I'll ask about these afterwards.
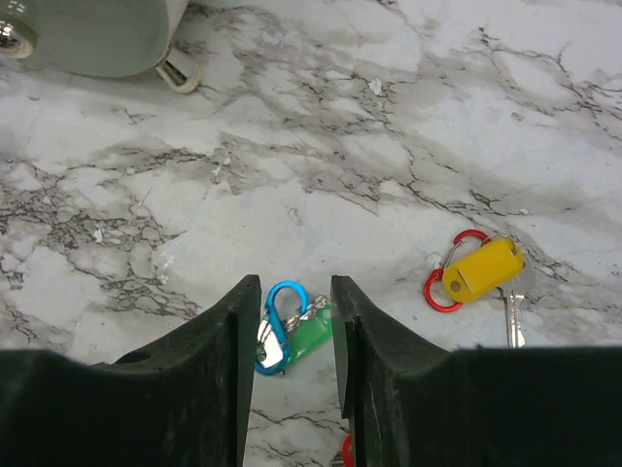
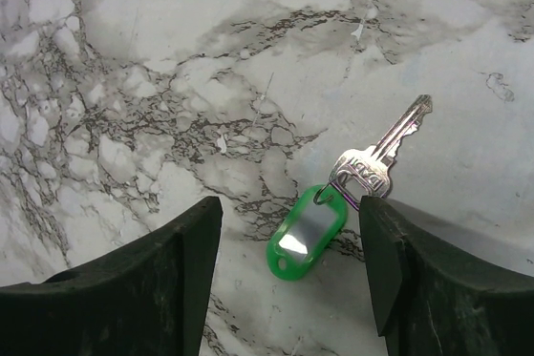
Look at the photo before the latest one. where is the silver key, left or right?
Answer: right
